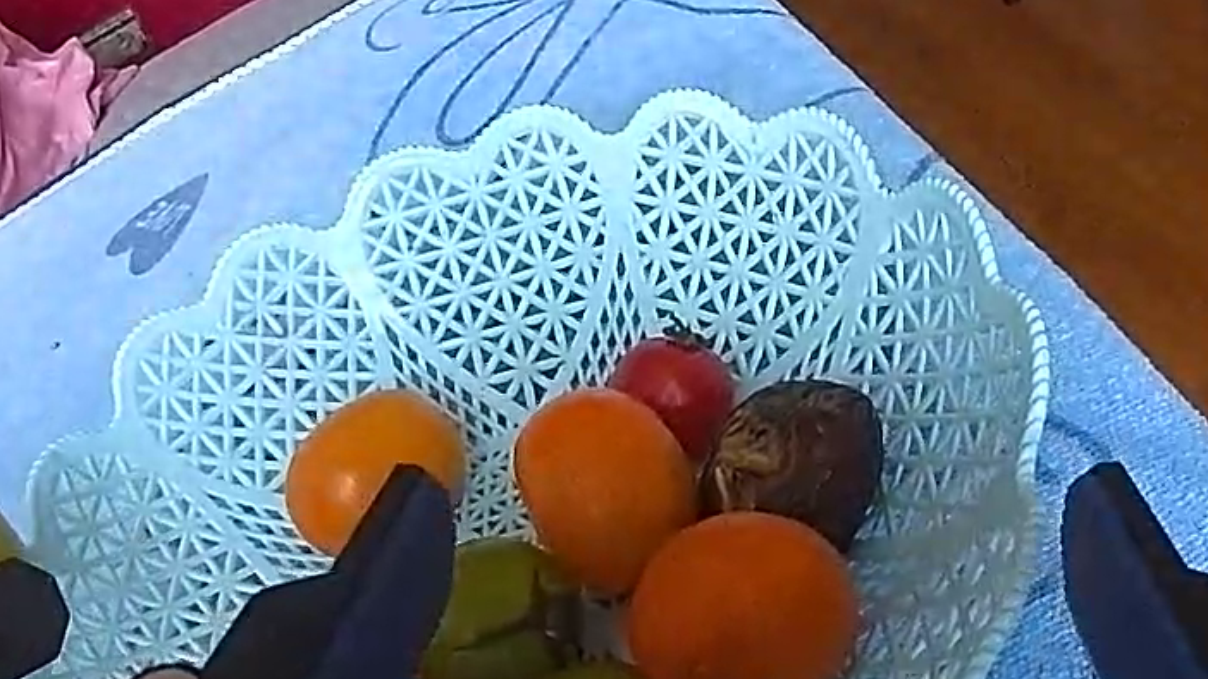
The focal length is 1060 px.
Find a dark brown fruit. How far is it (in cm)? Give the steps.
Pixel: (804, 447)
Opposite edges: (722, 433), (880, 478)
Size in the image = √((880 − 722)² + (478 − 433)²) = 164 px
True size ≈ 3.1 cm
Depth = focal length × true size ÷ size in the image = 1060 × 3.1 ÷ 164 = 20.0 cm
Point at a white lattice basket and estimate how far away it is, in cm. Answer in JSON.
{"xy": [487, 275], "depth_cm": 26.9}
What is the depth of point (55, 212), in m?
0.523
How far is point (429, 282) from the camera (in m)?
0.268
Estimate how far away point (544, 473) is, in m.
0.198
